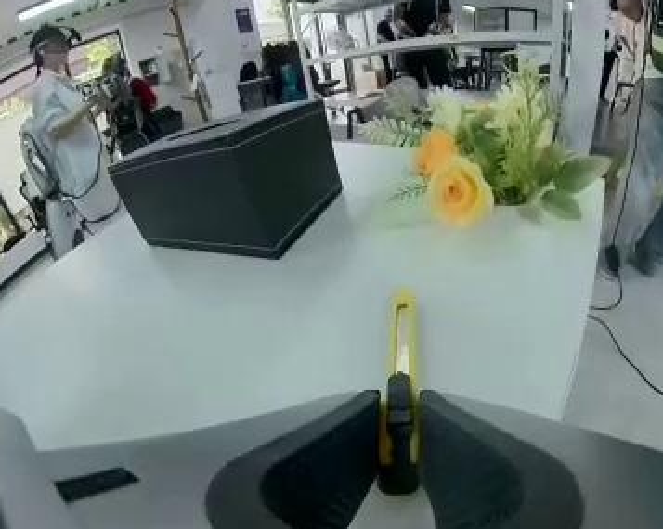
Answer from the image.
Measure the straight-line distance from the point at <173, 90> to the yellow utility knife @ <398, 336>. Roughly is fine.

5.35 metres

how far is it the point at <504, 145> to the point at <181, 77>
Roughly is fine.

5.42 metres

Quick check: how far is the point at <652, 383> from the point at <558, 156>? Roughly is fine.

1.10 metres

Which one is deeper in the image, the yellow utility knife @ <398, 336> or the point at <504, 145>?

The point at <504, 145>

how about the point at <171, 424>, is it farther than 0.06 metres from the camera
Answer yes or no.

Yes

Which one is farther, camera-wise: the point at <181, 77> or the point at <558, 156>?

The point at <181, 77>

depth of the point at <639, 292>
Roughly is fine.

0.77 metres

